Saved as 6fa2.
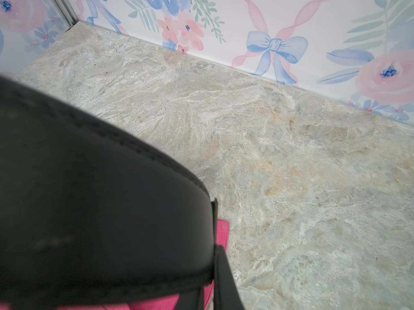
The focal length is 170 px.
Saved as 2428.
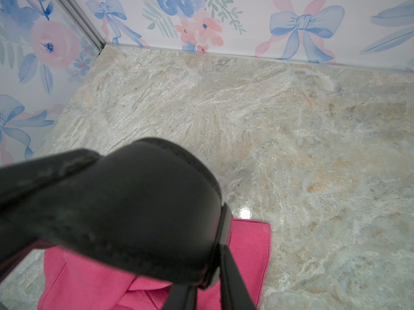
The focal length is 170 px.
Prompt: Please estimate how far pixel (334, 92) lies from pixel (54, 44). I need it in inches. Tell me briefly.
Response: The distance is about 32.3in.

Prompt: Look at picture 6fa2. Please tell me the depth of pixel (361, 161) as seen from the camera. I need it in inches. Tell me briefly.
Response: About 15.3in from the camera.

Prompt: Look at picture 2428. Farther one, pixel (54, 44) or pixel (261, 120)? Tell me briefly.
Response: The more distant is pixel (54, 44).

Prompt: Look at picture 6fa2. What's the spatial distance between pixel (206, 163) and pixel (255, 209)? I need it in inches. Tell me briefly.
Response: Approximately 5.3in.

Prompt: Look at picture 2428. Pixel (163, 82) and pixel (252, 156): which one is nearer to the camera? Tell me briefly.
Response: Looks like pixel (252, 156).

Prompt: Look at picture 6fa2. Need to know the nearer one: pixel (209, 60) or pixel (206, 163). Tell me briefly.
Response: Pixel (206, 163), it seems.

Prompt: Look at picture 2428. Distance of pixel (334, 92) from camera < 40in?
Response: Yep

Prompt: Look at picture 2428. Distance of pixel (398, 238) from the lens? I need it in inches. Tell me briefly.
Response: I'd say 10.9in.

